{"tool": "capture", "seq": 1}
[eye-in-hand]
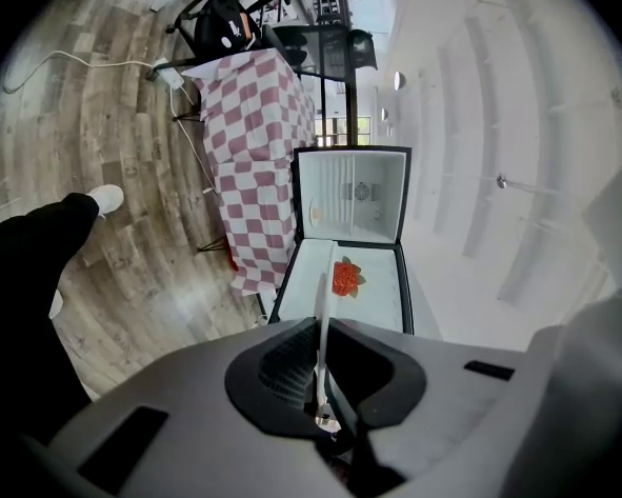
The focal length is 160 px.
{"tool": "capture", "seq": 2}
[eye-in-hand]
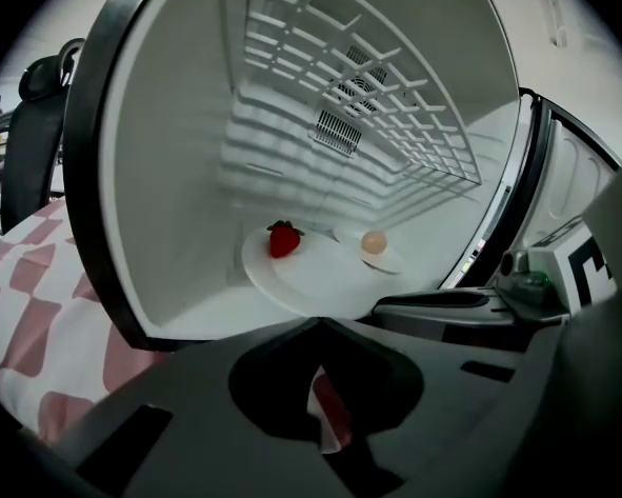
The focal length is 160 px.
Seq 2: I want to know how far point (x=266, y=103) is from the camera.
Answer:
That's 6.7 inches.
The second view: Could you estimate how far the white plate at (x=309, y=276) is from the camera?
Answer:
The depth is 6.3 inches.
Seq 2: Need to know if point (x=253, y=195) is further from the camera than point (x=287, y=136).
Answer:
Yes
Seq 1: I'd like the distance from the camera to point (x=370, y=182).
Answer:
Roughly 28.8 inches from the viewpoint.
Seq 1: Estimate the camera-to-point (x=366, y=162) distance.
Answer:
27.3 inches.
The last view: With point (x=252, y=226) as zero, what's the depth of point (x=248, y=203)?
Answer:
1.7 inches, approximately.
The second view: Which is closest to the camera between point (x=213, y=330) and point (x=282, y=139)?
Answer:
Point (x=213, y=330), by the look of it.
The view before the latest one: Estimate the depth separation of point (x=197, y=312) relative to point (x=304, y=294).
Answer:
Point (x=197, y=312) is farther by 18.5 inches.
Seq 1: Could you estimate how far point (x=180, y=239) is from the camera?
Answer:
33.8 inches or so.
